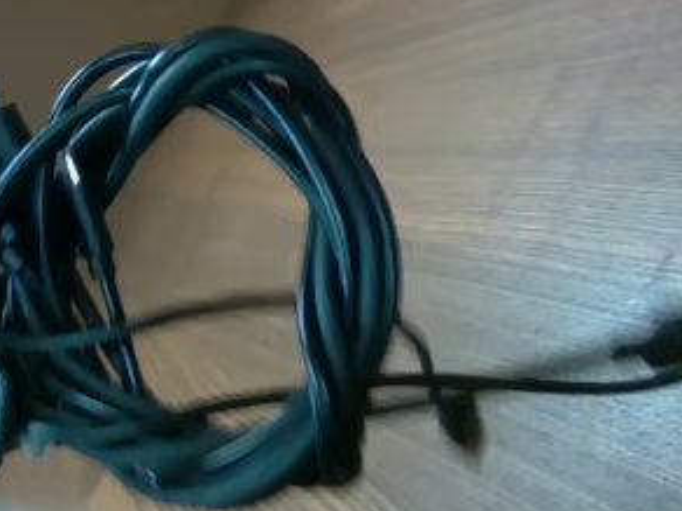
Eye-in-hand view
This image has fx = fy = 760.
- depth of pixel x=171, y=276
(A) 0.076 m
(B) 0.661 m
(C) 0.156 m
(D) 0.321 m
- B
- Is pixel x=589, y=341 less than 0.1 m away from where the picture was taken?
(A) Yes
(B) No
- B
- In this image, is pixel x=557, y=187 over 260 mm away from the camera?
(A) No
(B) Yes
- B
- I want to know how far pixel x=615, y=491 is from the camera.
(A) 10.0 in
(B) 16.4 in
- A
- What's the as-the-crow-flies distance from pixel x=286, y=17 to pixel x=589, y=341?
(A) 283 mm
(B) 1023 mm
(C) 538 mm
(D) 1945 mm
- C
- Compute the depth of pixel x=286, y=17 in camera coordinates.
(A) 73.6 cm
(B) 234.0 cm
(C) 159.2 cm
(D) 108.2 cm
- A
